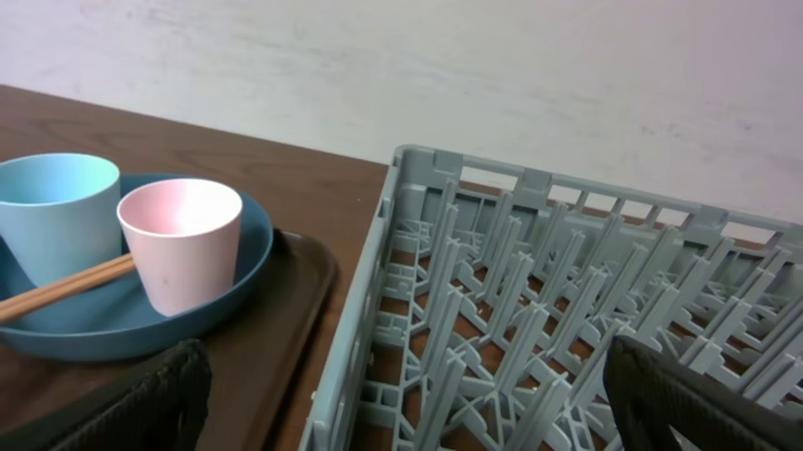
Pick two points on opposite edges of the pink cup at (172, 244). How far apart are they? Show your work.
Real size ≈ 7.0 cm
Edges: (134, 259), (240, 220)
Apparent size = √((240 - 134)² + (259 - 220)²) = 113 px
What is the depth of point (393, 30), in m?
0.519
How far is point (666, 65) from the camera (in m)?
0.507
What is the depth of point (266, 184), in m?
0.495
